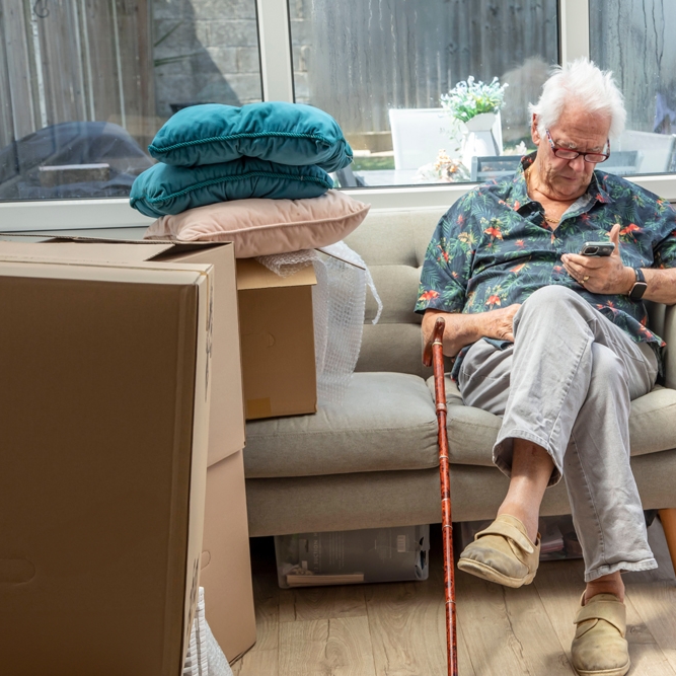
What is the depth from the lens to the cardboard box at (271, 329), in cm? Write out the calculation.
Edges: (255, 259), (256, 419)
Actual size across the view ≈ 33.4 cm
Apparent size = sqrt((256 - 255)^2 + (419 - 259)^2) = 160 px
Focal length ≈ 2060 px
Distance = focal length * actual size / apparent size = 2060 * 33.4 / 160 = 430.0 cm
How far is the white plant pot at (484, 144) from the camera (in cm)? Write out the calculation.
Edges: (470, 118), (470, 168)
Actual size across the view ≈ 12.4 cm
Apparent size = 168 - 118 = 50 px
Distance = focal length * actual size / apparent size = 2060 * 12.4 / 50 = 510.9 cm
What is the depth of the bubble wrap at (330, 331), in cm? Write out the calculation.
Edges: (276, 254), (340, 402)
Actual size across the view ≈ 34.7 cm
Apparent size = sqrt((340 - 276)^2 + (402 - 254)^2) = 161 px
Distance = focal length * actual size / apparent size = 2060 * 34.7 / 161 = 444.0 cm
